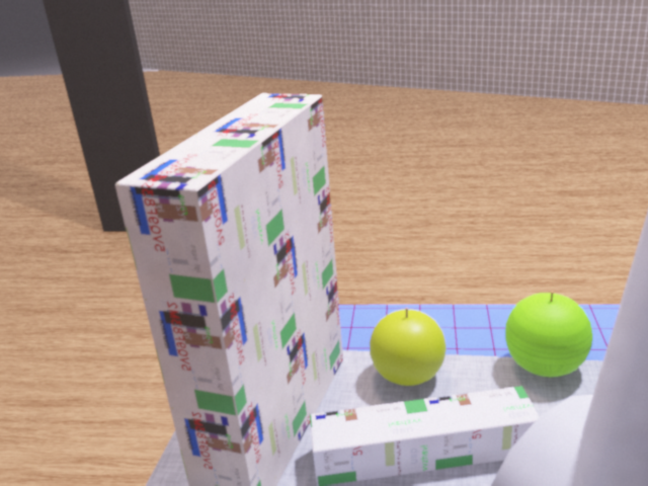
Work out which of the box seen at column 418, row 434 and the point at column 187, row 256 is closer to the camera.
Options: the box seen at column 418, row 434 | the point at column 187, row 256
the point at column 187, row 256
is the camera less than 1 meter away from the point at column 498, row 199
Options: No | Yes
No
Depth ordering question: the point at column 512, row 321 in front of the point at column 266, row 475 relative to the camera?
Options: No | Yes
No
